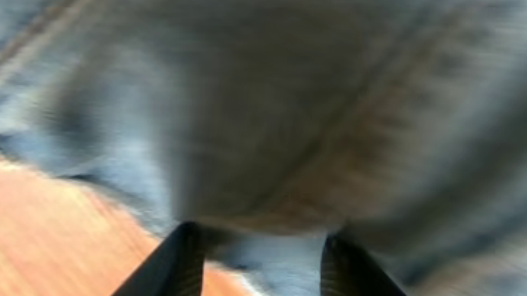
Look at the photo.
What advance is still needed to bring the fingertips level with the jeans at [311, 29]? 0.8 inches
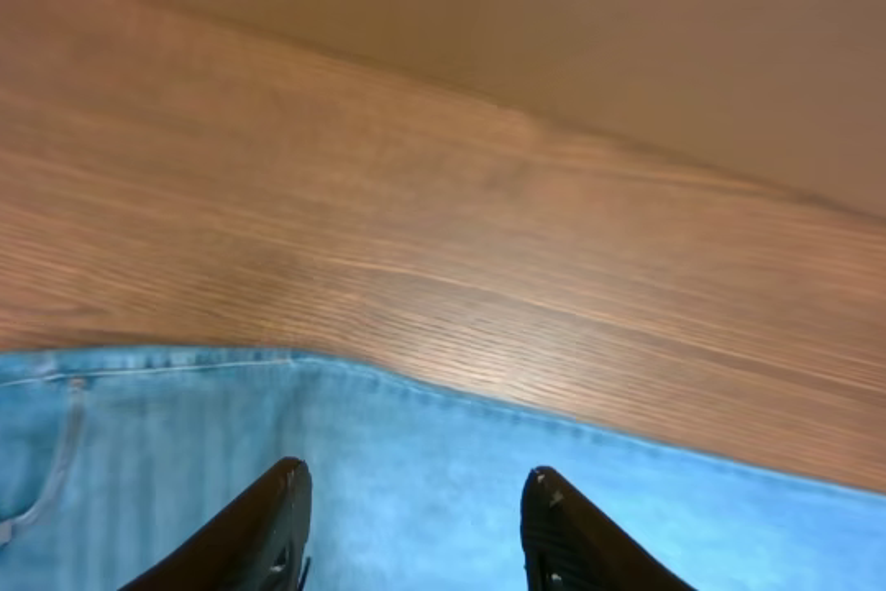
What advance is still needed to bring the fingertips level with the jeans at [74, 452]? 8.4 inches
